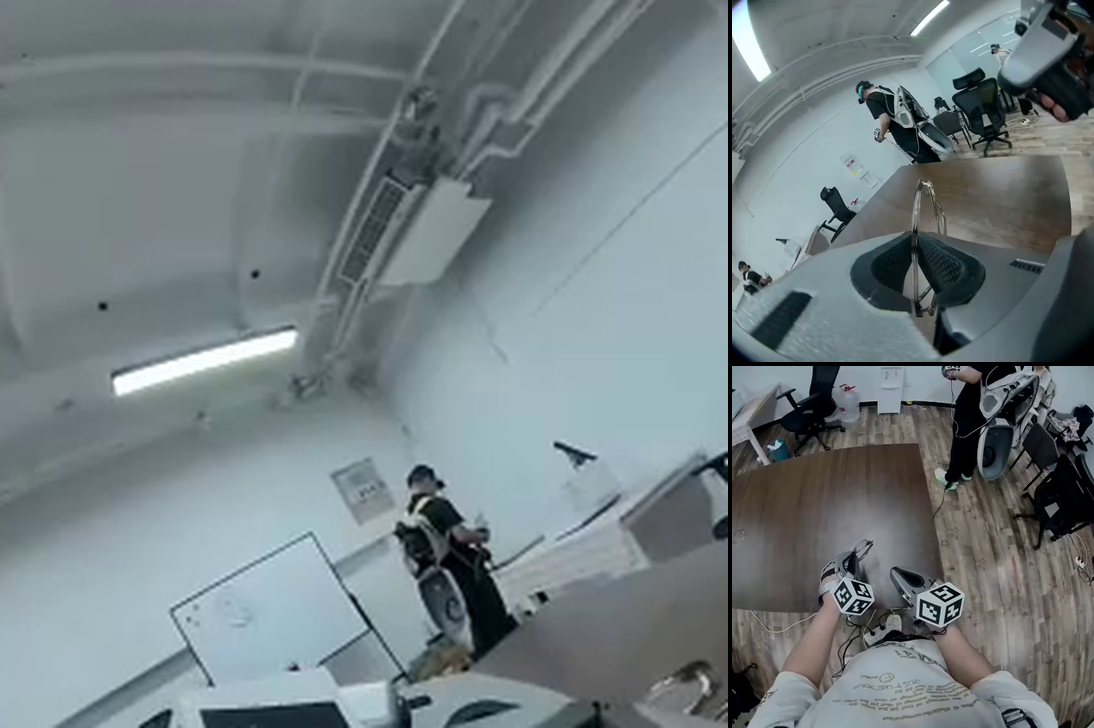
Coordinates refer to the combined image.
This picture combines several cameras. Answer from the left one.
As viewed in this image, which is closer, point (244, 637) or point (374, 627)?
point (244, 637)

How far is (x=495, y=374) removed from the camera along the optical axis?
12.001 ft

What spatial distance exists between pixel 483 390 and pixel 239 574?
7.840 feet

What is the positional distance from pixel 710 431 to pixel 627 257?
1.11 meters

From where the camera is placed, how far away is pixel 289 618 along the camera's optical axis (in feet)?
12.02

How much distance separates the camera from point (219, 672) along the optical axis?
3.34 meters

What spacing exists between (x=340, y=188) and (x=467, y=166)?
1.01m

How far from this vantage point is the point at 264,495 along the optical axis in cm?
441.7

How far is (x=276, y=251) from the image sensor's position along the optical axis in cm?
375.4

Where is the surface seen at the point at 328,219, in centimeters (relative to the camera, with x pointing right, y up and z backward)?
(-28.4, 100.9, -369.2)

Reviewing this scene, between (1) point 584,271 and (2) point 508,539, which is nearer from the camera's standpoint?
(1) point 584,271

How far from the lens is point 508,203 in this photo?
3.24m

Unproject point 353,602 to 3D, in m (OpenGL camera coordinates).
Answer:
(-0.204, -1.909, -3.834)

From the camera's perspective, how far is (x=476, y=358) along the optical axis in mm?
3819

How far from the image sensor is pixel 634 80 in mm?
2274

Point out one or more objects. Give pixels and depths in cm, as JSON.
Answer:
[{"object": "whiteboard", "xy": [276, 606], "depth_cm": 370.0}]

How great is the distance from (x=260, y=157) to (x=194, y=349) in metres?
1.21

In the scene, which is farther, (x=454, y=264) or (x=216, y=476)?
(x=216, y=476)
